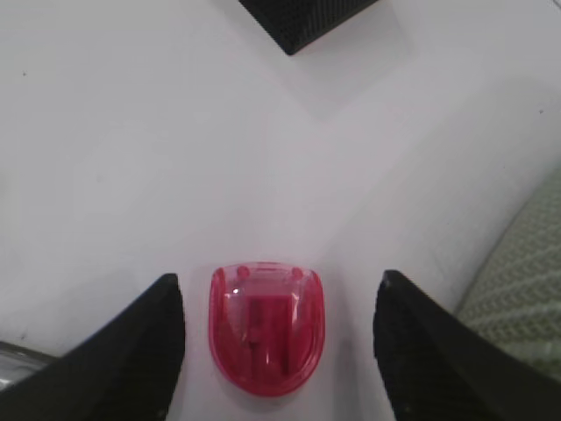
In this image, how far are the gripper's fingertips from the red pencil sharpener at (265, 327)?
0.022 m

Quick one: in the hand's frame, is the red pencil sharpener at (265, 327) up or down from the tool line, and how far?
down by 0.021 m

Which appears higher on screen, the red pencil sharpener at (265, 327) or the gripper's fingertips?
the gripper's fingertips

